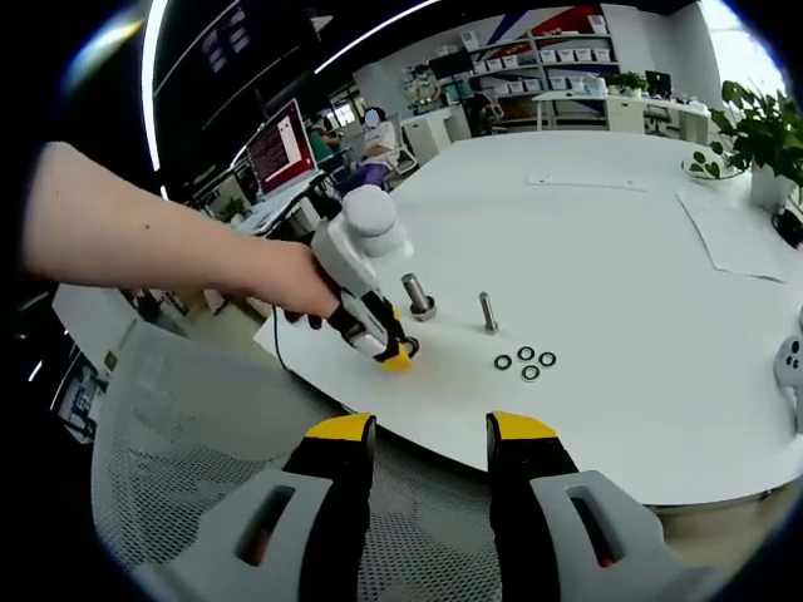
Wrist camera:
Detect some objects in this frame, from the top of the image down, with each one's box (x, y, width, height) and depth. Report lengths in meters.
computer monitor: [246, 99, 71, 95], 0.657 m
large metal bolt: [402, 273, 35, 49], 0.353 m
small metal bolt: [479, 292, 19, 42], 0.301 m
metal washer ring: [493, 355, 19, 16], 0.273 m
metal washer ring: [521, 365, 20, 18], 0.251 m

